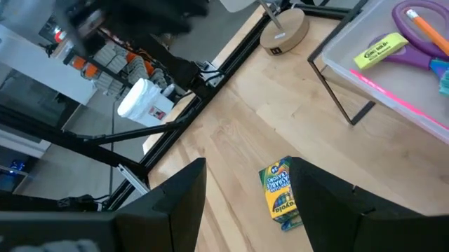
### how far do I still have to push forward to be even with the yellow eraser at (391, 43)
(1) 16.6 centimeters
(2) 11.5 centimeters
1

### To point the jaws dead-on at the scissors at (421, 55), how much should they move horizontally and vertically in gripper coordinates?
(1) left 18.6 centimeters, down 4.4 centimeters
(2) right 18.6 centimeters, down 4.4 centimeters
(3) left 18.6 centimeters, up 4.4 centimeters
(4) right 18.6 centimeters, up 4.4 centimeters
4

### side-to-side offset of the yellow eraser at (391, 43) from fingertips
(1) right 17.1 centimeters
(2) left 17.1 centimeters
1

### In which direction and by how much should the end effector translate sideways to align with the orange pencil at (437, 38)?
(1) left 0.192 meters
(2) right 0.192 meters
2

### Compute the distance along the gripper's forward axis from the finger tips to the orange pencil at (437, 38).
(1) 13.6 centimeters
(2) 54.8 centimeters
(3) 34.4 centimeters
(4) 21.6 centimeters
1

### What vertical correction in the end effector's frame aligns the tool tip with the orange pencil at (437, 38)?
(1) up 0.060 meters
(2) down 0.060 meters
1

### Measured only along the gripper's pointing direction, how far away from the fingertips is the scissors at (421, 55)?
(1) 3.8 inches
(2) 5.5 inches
2

